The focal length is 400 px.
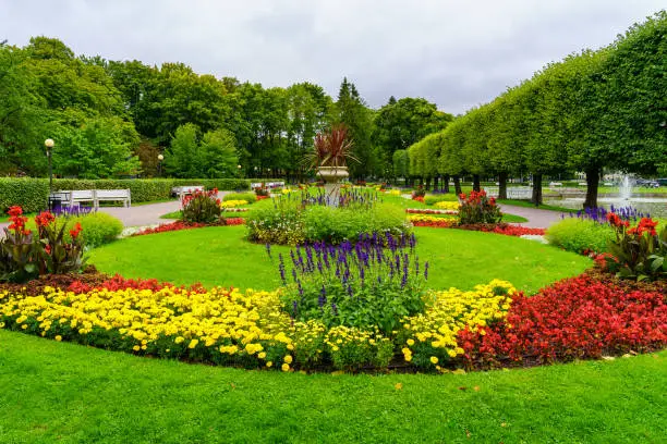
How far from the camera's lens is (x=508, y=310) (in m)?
4.78

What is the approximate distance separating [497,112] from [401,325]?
22.4m

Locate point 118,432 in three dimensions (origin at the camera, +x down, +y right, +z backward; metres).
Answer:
(1.44, -1.47, -2.74)

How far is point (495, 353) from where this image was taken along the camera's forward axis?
380cm

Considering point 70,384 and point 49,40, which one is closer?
point 70,384

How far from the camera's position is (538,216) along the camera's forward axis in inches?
655

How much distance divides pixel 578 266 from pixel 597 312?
10.5 feet

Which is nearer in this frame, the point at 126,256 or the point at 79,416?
the point at 79,416

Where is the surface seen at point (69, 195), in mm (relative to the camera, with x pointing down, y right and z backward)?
(-1246, -12336, -18719)

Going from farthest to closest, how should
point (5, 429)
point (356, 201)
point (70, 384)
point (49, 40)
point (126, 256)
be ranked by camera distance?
point (49, 40), point (356, 201), point (126, 256), point (70, 384), point (5, 429)

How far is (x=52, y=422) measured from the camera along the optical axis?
112 inches

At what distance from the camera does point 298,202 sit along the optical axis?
11852 millimetres

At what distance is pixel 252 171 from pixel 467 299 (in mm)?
65408

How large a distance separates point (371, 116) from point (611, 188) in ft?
135

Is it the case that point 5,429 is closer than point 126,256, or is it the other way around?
point 5,429

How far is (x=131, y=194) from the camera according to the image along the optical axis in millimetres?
25047

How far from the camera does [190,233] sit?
11.4 metres

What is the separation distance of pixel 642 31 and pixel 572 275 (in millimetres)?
13799

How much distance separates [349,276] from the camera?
4.59m

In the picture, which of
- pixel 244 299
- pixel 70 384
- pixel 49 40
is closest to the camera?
pixel 70 384

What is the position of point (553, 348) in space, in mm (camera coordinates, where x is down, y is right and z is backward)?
(1212, 2096, -3828)

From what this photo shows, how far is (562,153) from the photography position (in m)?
18.1

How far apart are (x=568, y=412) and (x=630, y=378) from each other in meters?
0.92
